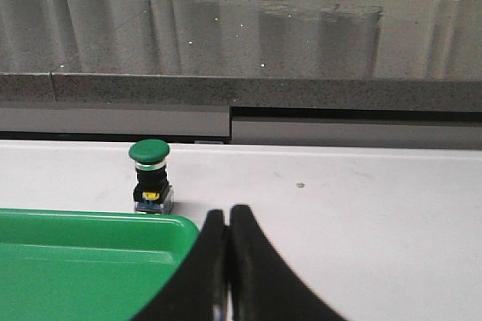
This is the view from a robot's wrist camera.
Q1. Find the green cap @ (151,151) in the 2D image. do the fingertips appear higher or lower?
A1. lower

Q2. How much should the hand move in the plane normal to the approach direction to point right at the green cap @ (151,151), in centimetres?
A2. 7 centimetres left, 9 centimetres down

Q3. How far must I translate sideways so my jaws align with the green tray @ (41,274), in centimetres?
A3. 16 centimetres left

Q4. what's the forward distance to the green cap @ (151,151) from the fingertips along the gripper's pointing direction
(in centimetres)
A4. around 26 centimetres

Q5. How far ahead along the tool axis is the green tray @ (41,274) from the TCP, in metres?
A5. around 0.19 metres

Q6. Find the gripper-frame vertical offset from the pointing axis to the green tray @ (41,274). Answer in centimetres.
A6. 17 centimetres down

